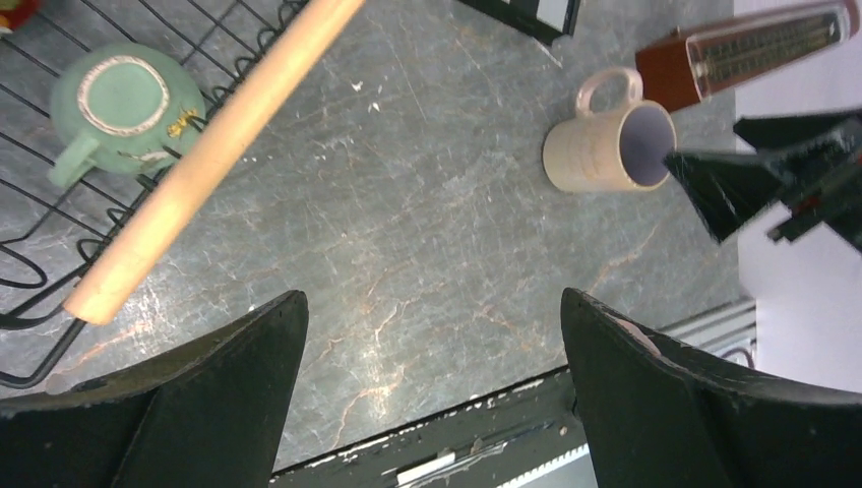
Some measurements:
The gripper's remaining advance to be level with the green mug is 0.160 m.
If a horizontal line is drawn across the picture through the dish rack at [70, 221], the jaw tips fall below it.
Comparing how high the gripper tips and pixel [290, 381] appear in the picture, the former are higher.
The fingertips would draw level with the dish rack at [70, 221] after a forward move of 0.145 m.
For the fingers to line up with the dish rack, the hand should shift 0.276 m left.
